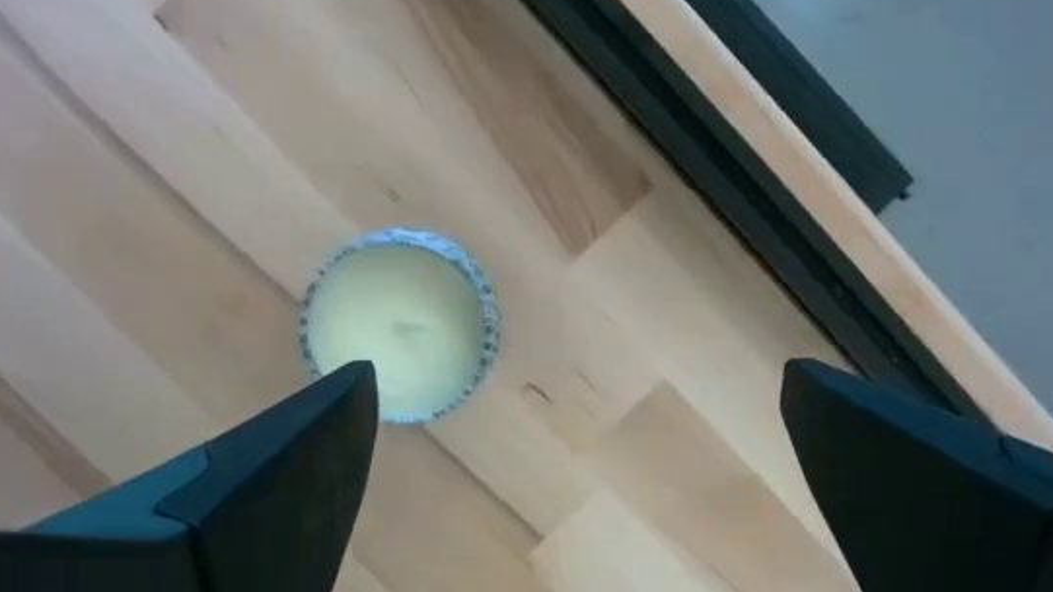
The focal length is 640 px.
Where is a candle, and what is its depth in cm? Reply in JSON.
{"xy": [398, 306], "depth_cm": 19.9}
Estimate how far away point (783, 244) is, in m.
0.212
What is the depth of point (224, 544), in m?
0.061
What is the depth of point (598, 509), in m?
0.237
